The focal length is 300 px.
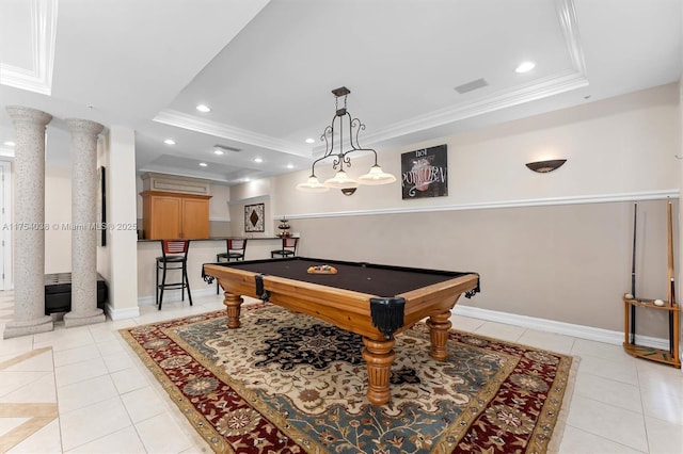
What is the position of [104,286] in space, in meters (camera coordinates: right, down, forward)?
(-3.41, 0.85, 4.25)

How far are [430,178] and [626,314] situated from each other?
2705 millimetres

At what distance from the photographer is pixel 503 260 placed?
12.7 feet

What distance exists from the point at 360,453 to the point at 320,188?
265 cm

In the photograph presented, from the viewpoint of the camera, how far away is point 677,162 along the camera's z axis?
2832 mm

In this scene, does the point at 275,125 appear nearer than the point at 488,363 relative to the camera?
No

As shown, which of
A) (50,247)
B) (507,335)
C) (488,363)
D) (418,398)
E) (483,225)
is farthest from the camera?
(50,247)

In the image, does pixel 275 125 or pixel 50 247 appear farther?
pixel 50 247

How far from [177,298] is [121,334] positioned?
1.67 m

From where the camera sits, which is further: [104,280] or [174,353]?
[104,280]

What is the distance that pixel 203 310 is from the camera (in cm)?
437

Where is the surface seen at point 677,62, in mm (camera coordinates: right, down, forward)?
(2849, -1400, 2518)

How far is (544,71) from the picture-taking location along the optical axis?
118 inches

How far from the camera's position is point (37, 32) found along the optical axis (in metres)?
2.37

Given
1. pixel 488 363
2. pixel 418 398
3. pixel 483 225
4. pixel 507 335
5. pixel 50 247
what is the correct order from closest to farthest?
pixel 418 398 → pixel 488 363 → pixel 507 335 → pixel 483 225 → pixel 50 247

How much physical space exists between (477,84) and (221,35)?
2.60 m

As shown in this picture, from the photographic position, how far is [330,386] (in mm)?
2229

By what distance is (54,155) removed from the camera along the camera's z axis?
18.0ft

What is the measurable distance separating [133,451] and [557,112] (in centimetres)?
486

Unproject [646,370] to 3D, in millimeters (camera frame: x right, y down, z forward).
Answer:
(2566, 1209, 2498)

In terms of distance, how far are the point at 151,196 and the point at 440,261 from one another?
6.72 meters

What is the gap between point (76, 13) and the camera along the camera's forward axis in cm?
191

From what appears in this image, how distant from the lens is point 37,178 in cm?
349
